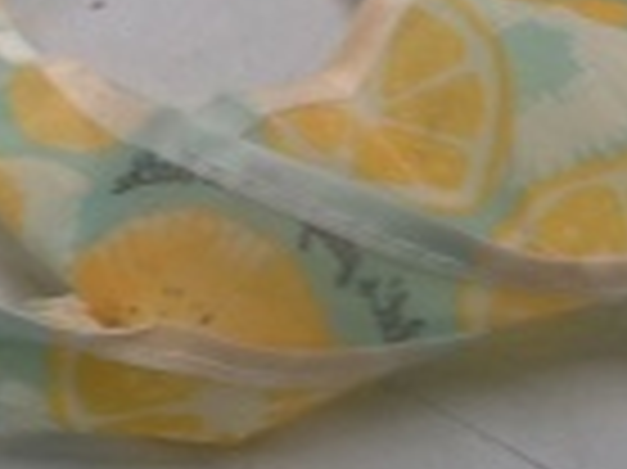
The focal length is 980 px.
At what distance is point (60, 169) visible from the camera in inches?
6.36

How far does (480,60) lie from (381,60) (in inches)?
0.66

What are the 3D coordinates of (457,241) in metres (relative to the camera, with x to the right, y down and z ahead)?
(0.019, 0.001, 0.131)

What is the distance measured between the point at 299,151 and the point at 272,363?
0.103 feet

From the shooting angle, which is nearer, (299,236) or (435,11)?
(299,236)

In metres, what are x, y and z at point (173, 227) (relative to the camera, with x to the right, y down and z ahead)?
(-0.020, -0.001, 0.140)

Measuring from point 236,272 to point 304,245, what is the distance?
1.0 centimetres

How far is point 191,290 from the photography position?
0.14 meters

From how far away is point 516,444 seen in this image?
149mm

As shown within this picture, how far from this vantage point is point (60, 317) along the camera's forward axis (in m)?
0.14

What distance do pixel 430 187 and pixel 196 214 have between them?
3.8 cm

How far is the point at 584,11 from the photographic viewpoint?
0.18m

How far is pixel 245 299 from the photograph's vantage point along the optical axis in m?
0.14

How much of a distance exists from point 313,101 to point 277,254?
3.2 centimetres

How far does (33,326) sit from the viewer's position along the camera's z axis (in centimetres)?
13.9

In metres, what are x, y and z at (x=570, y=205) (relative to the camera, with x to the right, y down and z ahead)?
(0.039, -0.004, 0.149)

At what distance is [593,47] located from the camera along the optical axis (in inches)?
6.38

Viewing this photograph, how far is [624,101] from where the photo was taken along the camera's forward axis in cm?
15.5

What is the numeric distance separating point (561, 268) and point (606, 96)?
3.9cm

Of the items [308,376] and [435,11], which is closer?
[308,376]
